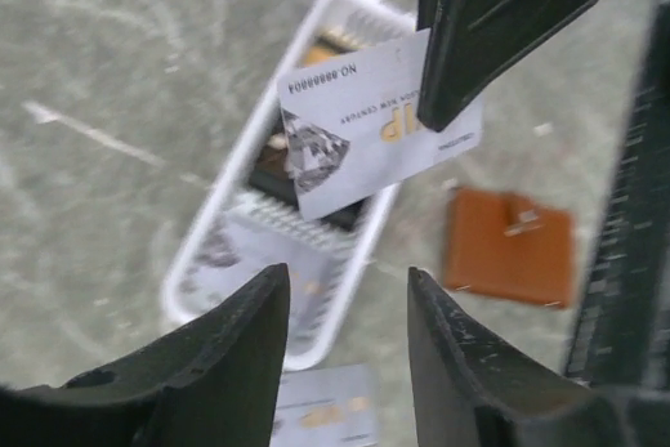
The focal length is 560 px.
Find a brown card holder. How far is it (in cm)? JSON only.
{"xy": [508, 247], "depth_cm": 42.7}
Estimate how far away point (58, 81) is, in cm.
38.7
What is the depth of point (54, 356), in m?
0.34
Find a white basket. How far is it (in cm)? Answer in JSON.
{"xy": [209, 240], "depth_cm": 37.3}
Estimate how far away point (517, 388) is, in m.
0.07
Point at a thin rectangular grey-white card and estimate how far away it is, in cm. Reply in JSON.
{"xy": [374, 124], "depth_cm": 19.5}
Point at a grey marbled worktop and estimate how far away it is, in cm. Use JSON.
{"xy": [19, 97], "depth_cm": 37.7}
